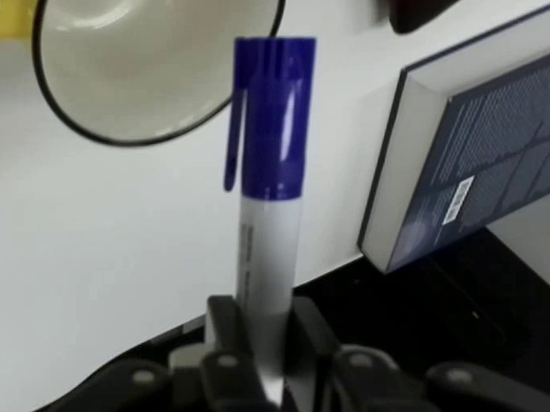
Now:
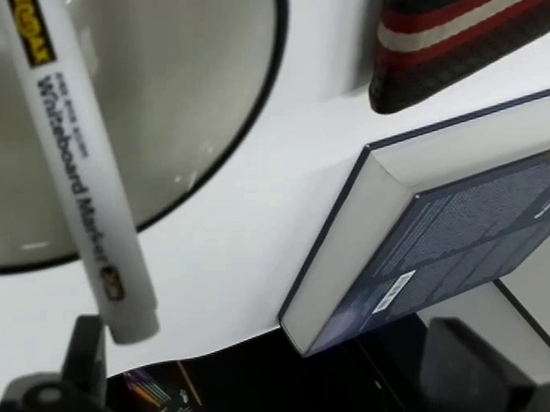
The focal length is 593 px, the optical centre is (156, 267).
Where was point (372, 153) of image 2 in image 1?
[409, 74]
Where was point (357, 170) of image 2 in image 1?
[399, 93]
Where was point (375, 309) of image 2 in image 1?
[444, 220]
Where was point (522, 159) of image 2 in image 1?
[546, 56]
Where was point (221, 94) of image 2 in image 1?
[259, 15]
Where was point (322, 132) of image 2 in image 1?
[360, 62]
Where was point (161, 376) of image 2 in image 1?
hidden
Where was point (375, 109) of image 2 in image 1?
[396, 31]
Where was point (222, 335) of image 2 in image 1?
[310, 266]
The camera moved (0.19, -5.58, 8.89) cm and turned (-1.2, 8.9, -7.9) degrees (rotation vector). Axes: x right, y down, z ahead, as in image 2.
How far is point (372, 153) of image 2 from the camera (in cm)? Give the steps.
Same point in image 1: (409, 74)
Lens distortion: small
Without the rotation = (409, 74) rotated by (1.2, -8.9, 7.9) degrees = (331, 100)
Disparity in y = 100 - 153 = -53 px
Pixels from centre = 100 - 267 = -167 px
Depth = (focal length * move down - pixels from centre * move ahead) / disparity = (593 * (-5.58) - (-167) * 8.89) / (-53) = (-3308.94 - (-1484.63)) / (-53) = -1824.31 / (-53) = 34.4 cm
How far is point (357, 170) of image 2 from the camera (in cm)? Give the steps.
Same point in image 1: (399, 93)
Lens distortion: small
Without the rotation = (399, 93) rotated by (1.2, -8.9, 7.9) degrees = (319, 116)
Disparity in y = 116 - 170 = -54 px
Pixels from centre = 116 - 267 = -151 px
Depth = (focal length * move down - pixels from centre * move ahead) / disparity = (593 * (-5.58) - (-151) * 8.89) / (-54) = (-3308.94 - (-1342.39)) / (-54) = -1966.55 / (-54) = 36.4 cm
